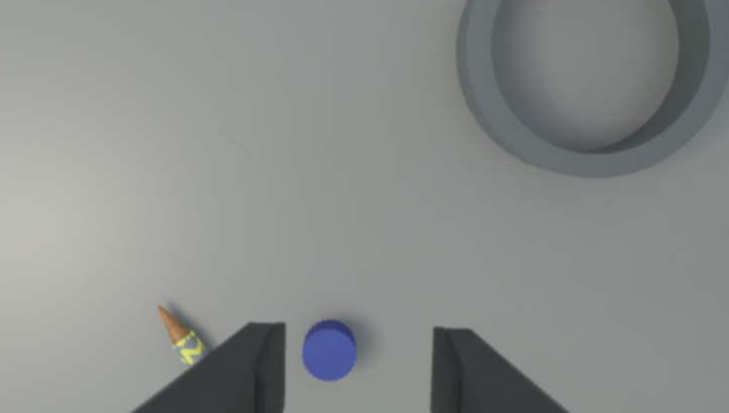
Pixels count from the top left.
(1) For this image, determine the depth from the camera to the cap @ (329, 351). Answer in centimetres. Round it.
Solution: 28 cm
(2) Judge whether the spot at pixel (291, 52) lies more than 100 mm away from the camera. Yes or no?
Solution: yes
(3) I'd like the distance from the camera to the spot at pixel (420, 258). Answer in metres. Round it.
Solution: 0.29 m
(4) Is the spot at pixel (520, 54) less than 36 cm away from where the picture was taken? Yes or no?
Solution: yes
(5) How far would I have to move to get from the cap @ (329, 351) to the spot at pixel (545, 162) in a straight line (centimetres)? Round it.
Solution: 11 cm
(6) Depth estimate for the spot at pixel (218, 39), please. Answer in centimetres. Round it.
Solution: 27 cm
